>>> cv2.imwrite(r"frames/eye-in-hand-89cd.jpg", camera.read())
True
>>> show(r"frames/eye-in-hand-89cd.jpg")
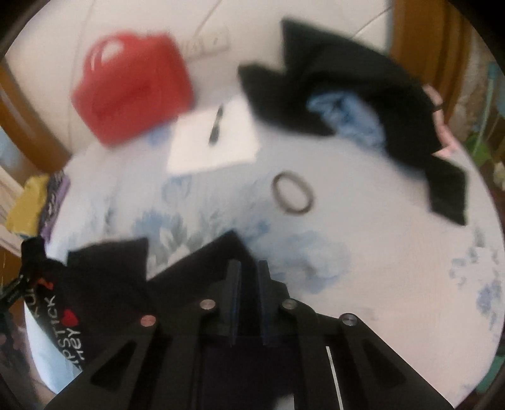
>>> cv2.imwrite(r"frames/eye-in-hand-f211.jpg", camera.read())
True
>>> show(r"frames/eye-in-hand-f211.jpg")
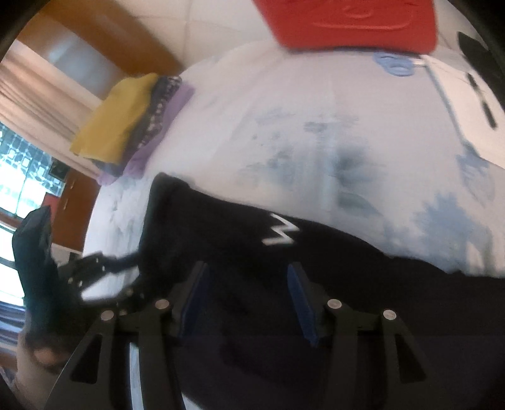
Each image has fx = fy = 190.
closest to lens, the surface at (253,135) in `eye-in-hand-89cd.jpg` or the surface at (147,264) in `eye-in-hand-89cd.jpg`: surface at (147,264) in `eye-in-hand-89cd.jpg`
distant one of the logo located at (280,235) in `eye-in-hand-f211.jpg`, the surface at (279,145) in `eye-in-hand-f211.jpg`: surface at (279,145) in `eye-in-hand-f211.jpg`
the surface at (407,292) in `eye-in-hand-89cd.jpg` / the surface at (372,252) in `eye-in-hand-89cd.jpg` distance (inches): 3.0
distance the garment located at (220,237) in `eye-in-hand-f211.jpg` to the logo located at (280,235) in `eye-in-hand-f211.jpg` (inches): 2.2
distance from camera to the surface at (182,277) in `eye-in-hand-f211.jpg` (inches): 7.0
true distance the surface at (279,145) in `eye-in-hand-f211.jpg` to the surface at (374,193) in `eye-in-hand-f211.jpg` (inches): 4.3
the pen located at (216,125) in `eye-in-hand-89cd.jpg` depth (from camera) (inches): 14.3
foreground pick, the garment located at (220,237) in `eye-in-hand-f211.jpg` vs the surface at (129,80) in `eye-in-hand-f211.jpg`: garment located at (220,237) in `eye-in-hand-f211.jpg`
